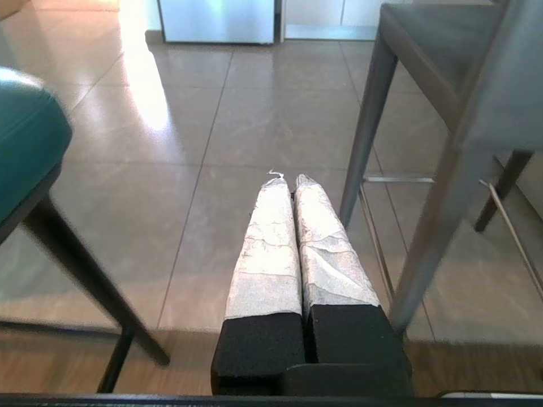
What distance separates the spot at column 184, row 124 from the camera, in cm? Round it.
143 cm
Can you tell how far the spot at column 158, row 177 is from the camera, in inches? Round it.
46 in
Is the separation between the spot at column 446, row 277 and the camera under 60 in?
Yes
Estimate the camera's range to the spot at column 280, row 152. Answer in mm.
1302 mm
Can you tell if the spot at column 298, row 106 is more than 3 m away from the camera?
No
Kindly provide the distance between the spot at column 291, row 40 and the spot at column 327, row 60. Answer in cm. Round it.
31 cm
